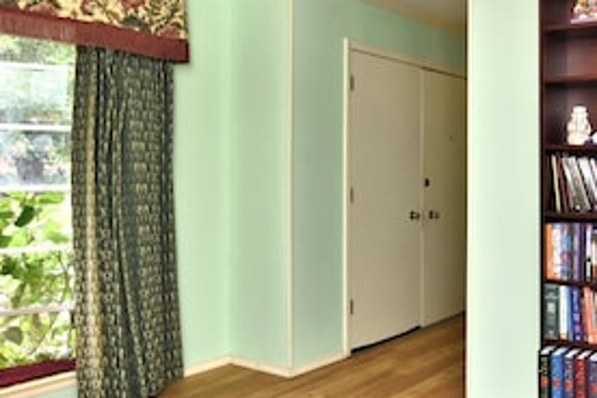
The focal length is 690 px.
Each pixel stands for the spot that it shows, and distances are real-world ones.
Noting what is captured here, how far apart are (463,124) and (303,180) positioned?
6.29ft

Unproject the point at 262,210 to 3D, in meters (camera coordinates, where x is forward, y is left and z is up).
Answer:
(4.24, 0.19, -0.07)

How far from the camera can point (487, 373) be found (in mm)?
3304

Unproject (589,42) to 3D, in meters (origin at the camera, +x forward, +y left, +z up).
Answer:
(2.93, -1.32, 0.71)

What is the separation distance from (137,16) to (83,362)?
1.78 m

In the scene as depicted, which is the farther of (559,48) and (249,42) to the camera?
(249,42)

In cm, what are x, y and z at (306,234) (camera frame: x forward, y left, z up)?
(417, -7, -21)

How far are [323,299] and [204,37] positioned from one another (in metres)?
1.72

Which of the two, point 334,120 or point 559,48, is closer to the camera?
point 559,48

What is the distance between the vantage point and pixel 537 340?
10.3 ft

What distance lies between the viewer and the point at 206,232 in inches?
171

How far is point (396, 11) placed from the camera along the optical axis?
4.78 meters

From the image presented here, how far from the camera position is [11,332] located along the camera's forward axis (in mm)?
3702

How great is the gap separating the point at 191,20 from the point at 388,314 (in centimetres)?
229

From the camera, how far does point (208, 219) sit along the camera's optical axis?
435 cm

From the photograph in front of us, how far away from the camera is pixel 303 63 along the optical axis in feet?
13.5

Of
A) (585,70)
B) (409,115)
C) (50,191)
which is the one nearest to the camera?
(585,70)

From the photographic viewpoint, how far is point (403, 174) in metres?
4.86

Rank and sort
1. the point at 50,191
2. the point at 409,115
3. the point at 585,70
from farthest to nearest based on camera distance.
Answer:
the point at 409,115 → the point at 50,191 → the point at 585,70

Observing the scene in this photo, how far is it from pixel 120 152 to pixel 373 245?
1728 millimetres

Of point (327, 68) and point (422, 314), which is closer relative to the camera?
point (327, 68)

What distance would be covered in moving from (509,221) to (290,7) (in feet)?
5.93

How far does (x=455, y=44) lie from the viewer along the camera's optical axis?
17.6 feet
